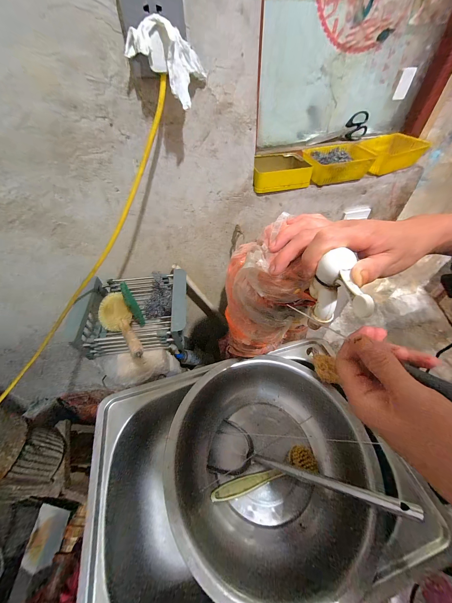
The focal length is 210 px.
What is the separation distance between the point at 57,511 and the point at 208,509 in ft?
2.173

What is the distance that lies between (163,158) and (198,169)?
0.236 ft

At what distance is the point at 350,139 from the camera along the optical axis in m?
0.605

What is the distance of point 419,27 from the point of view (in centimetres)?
48.3

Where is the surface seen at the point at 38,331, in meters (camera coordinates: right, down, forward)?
(-0.601, 0.095, 0.671)

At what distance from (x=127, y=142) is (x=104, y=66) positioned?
3.79 inches

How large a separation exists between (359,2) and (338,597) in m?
1.011

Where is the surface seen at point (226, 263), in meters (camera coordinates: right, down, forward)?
(0.001, -0.116, 0.640)

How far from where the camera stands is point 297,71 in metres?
0.484

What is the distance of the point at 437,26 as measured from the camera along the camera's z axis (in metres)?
0.488

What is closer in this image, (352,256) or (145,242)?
(352,256)

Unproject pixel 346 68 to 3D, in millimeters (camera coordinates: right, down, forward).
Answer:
(290, -559, 505)

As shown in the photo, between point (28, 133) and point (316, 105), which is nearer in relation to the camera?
point (28, 133)

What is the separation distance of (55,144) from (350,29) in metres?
0.661

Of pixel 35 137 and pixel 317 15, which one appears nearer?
pixel 35 137

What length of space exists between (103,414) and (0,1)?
0.632 metres

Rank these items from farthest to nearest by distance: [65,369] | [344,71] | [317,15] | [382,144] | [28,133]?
[65,369] → [382,144] → [344,71] → [317,15] → [28,133]

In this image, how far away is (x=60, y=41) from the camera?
30.2cm

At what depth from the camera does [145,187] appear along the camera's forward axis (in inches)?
17.92

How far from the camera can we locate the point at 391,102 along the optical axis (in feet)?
1.878

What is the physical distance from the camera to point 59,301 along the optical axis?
0.601 m

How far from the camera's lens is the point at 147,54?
0.301 metres

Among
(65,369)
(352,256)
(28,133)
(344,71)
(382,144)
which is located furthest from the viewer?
(65,369)
